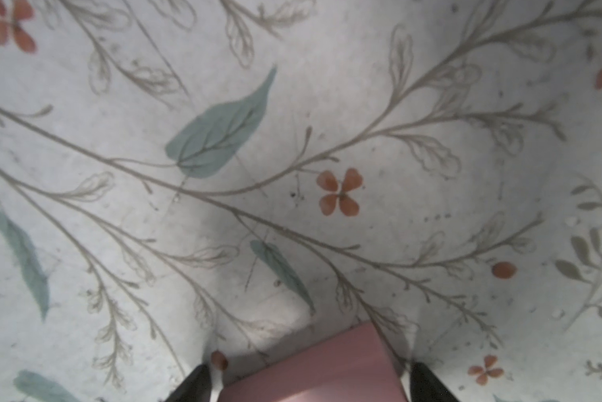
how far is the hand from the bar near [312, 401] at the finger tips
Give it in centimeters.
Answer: I'd put it at 1.2 centimeters.
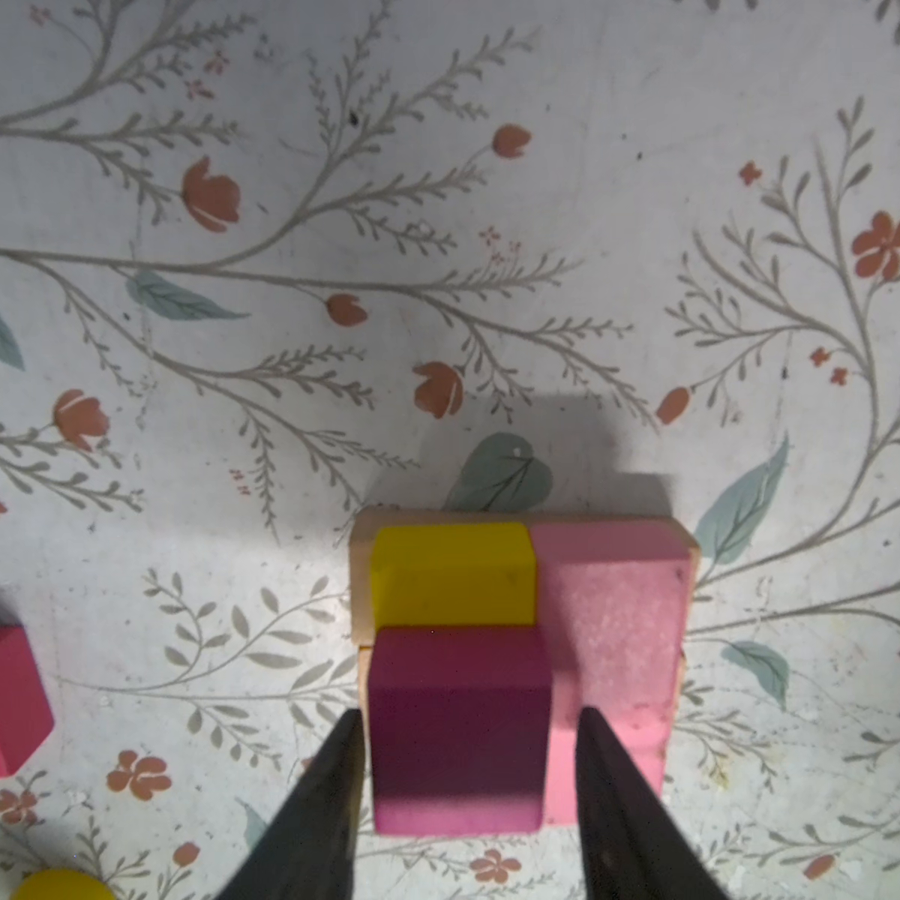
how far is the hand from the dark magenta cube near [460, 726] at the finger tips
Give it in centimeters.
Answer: I'd put it at 1.4 centimeters.
